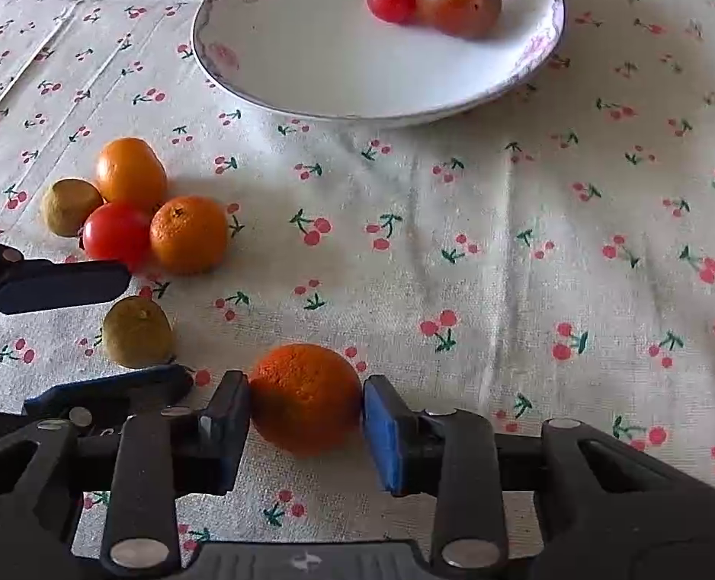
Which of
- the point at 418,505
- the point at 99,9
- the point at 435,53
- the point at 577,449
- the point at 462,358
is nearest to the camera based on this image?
the point at 577,449

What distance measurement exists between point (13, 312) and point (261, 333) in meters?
0.092

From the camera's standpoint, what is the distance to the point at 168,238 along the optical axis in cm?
20.5

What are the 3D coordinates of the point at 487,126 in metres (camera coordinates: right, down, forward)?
(0.059, -0.072, 0.242)

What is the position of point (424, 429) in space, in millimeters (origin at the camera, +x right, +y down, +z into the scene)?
(13, 27, 105)

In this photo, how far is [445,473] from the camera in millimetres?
81

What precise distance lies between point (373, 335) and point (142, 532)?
0.471 feet

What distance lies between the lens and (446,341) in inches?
7.70

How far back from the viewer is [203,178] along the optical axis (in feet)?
0.810

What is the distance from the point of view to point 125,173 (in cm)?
22.0

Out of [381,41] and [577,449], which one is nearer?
[577,449]

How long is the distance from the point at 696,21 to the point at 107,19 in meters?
0.375

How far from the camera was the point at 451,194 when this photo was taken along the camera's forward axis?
227mm

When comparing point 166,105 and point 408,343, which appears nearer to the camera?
point 408,343

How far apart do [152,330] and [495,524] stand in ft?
0.511

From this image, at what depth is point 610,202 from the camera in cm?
21.4

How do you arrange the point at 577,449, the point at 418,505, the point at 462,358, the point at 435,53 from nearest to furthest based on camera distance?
1. the point at 577,449
2. the point at 418,505
3. the point at 462,358
4. the point at 435,53

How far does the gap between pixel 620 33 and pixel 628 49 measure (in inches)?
0.53

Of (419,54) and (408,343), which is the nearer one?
(408,343)

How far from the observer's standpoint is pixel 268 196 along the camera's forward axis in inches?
9.33

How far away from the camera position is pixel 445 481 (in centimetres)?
7.9

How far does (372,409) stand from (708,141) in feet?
0.692

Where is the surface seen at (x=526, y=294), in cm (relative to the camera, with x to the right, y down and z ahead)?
(6.2, 0.2, 20.0)
